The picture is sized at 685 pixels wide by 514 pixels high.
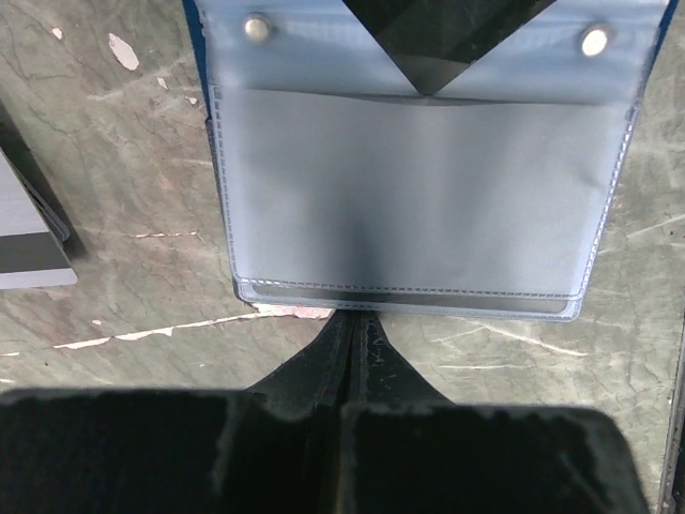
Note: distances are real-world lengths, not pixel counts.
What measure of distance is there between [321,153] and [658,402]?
151 millimetres

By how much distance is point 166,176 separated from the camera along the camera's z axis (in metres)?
0.132

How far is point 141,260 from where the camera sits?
151 millimetres

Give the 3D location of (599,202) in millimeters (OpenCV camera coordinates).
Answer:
(61, -13, 104)

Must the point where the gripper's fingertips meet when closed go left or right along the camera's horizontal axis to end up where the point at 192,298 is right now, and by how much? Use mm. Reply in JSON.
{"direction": "left", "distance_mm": 55}

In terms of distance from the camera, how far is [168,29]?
0.110 m

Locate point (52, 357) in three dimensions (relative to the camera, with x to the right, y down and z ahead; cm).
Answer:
(-11.0, 3.8, 18.3)

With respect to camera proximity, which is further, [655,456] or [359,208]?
[655,456]

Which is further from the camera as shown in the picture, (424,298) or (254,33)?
(424,298)

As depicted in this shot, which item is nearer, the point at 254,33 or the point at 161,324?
the point at 254,33

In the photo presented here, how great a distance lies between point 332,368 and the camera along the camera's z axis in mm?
90

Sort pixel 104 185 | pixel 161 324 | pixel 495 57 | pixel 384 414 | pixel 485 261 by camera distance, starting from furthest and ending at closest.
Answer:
pixel 161 324, pixel 104 185, pixel 485 261, pixel 495 57, pixel 384 414

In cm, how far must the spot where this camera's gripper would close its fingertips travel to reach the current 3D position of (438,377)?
4.2

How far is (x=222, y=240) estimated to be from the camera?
142mm

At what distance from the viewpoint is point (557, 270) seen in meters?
0.112

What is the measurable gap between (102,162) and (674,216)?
158 millimetres

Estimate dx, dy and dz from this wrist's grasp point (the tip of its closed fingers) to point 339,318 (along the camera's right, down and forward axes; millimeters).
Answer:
(-6, -2, -27)

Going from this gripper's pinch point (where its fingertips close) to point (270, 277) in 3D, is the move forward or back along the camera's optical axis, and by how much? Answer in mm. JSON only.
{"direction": "back", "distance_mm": 19}

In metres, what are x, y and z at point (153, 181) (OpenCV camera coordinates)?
(-0.053, -0.021, 0.134)

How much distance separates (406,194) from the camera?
0.360ft

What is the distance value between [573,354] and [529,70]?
100 millimetres

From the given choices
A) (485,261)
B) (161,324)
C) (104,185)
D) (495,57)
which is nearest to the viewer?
(495,57)

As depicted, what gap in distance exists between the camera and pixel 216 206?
0.136m

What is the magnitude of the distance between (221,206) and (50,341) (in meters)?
0.102

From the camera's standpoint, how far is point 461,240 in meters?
0.112

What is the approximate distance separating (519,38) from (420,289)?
0.208 feet

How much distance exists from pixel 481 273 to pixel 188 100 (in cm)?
8.6
